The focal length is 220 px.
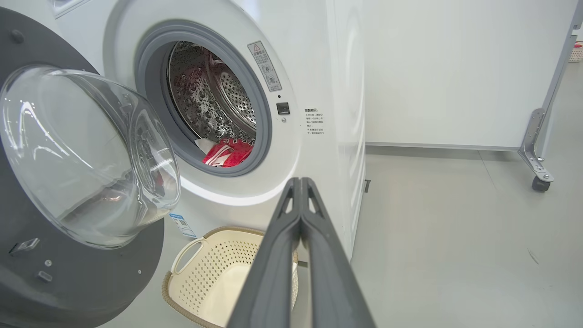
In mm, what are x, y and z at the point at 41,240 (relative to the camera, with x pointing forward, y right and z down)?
(215, -253, 59)

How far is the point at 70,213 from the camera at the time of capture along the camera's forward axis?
0.254 m

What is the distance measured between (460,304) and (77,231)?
62.1 centimetres

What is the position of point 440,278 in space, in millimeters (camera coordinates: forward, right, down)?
(471, 317, 206)

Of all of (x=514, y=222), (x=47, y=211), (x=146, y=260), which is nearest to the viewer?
(x=47, y=211)

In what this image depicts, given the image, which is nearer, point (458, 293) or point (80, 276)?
point (80, 276)

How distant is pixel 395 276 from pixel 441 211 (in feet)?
0.841

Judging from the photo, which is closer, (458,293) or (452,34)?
(458,293)

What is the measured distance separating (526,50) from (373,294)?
739 millimetres

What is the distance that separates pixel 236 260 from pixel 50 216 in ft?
1.329

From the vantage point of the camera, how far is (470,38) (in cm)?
58.5

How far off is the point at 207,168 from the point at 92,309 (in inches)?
13.22

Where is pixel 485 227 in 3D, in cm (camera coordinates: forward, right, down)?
(53.3, 47.0, 11.0)

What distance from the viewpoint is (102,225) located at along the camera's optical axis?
288 millimetres

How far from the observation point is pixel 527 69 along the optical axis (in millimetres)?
575

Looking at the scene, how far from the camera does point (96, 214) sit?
0.282m

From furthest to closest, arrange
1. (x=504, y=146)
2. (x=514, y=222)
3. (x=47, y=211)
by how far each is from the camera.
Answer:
(x=504, y=146) > (x=514, y=222) > (x=47, y=211)

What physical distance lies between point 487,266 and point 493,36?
58.5 centimetres

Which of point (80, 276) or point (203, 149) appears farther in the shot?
point (203, 149)

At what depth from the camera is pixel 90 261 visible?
0.265 meters

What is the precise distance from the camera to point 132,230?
330mm

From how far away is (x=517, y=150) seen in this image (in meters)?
0.716

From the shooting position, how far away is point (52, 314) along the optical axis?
20.7 cm
